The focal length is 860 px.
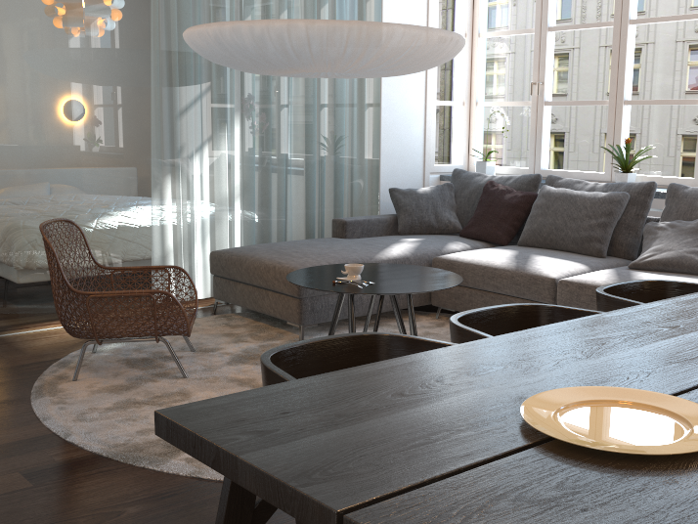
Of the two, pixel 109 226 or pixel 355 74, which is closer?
pixel 355 74

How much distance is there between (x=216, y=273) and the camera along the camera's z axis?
5379 mm

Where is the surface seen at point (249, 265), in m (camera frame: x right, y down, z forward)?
(-0.58, 0.02, 5.07)

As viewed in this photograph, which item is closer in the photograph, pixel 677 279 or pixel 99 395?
pixel 99 395

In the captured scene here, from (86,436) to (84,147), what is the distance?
7.38ft

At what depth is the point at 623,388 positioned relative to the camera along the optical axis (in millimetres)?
1650

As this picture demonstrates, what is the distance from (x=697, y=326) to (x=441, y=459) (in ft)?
3.99

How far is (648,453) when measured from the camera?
132 cm

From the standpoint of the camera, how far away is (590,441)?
54.6 inches

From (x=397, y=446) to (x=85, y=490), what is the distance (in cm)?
179

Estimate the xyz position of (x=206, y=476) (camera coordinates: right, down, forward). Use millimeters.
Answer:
(-481, 728, 2939)

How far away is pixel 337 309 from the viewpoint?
13.5 ft

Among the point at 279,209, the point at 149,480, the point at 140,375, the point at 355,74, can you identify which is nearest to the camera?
the point at 149,480

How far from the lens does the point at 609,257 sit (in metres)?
5.12

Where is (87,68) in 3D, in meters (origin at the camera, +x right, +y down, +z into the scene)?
(-1.48, -1.10, 5.02)

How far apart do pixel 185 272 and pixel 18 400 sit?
1.12 m

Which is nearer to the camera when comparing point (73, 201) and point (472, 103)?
point (73, 201)

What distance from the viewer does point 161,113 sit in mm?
5335

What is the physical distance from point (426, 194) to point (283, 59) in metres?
2.26

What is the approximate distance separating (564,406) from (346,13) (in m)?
4.97

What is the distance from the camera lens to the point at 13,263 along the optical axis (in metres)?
4.90

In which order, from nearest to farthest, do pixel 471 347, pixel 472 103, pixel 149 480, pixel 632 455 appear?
pixel 632 455 < pixel 471 347 < pixel 149 480 < pixel 472 103

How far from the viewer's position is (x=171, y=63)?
17.5 feet
